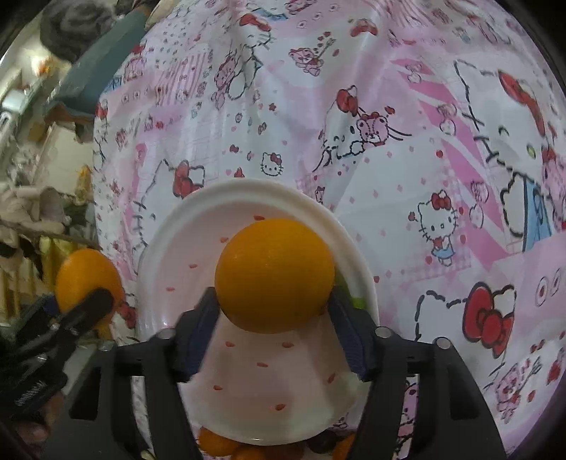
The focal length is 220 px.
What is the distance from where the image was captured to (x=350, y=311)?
0.09 meters

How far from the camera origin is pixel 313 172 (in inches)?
5.42

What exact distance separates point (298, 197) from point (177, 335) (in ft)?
0.31

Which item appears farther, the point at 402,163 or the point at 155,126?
the point at 155,126

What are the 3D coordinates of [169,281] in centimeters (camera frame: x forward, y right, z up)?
(18.3, -9.7, -4.2)

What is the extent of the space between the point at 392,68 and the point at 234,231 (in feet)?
0.60

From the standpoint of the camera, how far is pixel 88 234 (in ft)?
4.82

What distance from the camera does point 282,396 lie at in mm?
125

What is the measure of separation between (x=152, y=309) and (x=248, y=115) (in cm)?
19.5

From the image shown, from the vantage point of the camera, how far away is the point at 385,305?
0.10 meters

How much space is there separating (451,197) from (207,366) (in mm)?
218

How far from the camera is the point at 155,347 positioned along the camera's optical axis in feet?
0.22

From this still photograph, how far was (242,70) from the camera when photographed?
0.554 ft

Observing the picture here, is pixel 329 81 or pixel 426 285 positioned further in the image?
pixel 329 81

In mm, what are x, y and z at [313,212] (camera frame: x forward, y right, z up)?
(120, 22, 13)

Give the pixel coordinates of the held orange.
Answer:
(87, 280)

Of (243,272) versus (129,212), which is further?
(129,212)

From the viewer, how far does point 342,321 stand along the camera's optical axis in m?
0.09

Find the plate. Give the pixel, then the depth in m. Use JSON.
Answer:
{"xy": [255, 186], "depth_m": 0.139}
